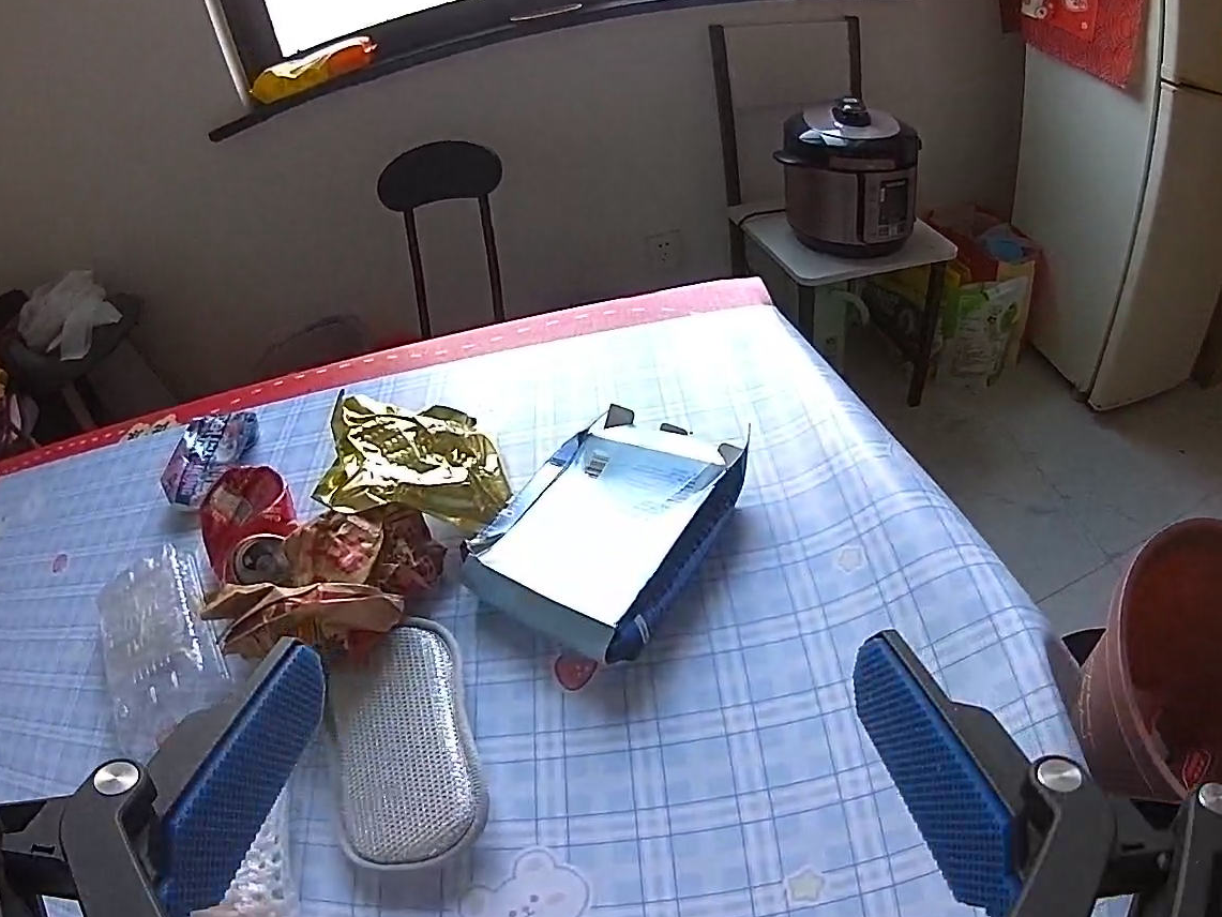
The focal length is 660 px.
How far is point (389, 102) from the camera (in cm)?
113.8
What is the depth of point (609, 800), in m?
0.30
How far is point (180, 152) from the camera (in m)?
1.08
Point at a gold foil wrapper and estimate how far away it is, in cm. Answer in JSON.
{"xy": [430, 460], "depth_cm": 44.3}
